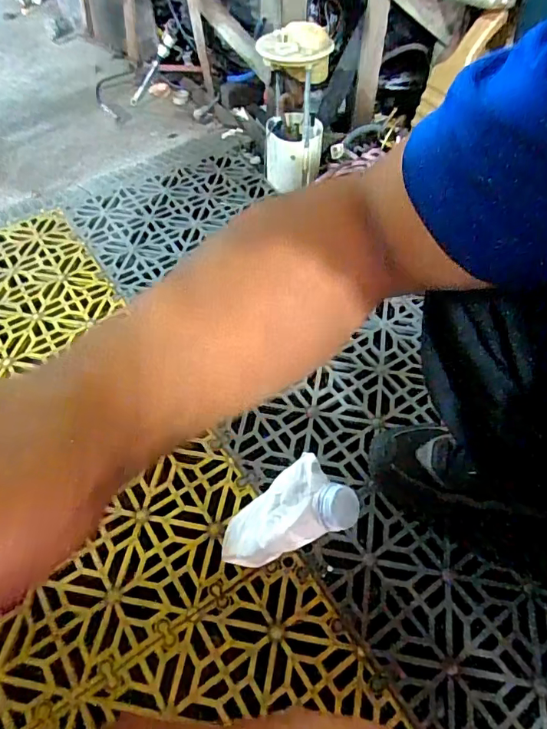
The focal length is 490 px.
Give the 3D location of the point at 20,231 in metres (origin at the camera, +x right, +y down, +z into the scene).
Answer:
(-0.477, -0.252, 0.927)

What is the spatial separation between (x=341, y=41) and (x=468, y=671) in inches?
44.27

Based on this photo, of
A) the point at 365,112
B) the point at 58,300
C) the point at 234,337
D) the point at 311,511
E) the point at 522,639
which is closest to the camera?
the point at 234,337

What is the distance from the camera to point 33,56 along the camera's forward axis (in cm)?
137.5

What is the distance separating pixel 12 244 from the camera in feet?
2.966

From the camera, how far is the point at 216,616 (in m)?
0.540

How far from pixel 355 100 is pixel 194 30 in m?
0.410

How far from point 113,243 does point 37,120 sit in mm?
561

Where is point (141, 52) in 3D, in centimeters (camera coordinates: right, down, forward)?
(-32.4, -76.9, 119.8)

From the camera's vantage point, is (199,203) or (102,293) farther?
(199,203)

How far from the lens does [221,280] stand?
219mm

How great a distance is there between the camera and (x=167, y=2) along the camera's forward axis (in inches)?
42.43

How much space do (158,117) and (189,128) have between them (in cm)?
10.3

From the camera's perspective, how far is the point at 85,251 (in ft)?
2.872

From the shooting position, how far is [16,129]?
1.184 metres

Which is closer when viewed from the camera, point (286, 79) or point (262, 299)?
point (262, 299)

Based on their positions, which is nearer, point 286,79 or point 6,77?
point 286,79

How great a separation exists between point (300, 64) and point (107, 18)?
0.751 metres

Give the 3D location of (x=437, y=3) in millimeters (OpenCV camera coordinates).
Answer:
(322, -708, 940)

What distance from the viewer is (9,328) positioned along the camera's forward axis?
78.6 centimetres

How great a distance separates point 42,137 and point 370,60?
770 mm

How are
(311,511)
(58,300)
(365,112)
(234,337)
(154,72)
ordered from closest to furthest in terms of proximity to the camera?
(234,337)
(311,511)
(58,300)
(365,112)
(154,72)

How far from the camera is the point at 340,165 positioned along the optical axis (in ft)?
3.141
